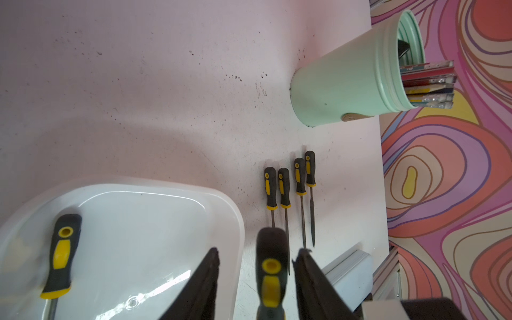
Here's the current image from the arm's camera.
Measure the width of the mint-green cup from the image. 101 mm.
